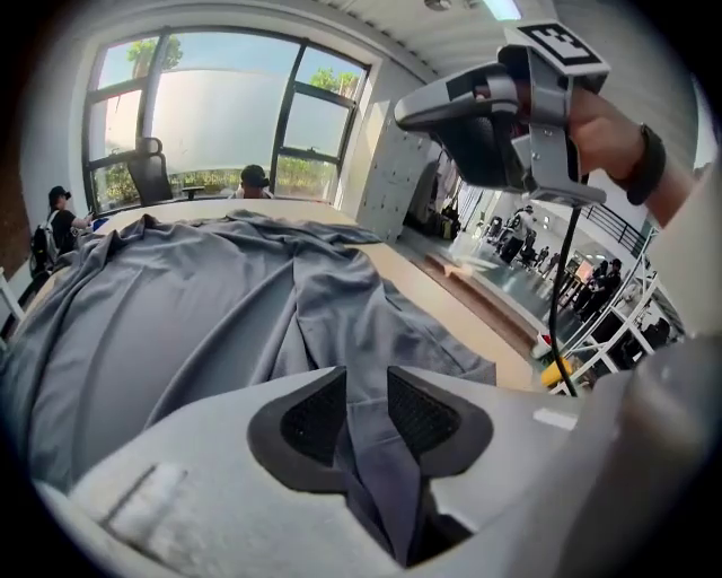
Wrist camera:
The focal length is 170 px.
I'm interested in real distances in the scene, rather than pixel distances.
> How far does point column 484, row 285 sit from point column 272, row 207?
I'd say 2.45 metres.
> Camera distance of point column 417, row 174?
2.07 metres.
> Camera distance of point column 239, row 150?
It's roughly 1.41 metres from the lens.
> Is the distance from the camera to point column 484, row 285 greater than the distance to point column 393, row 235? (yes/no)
No
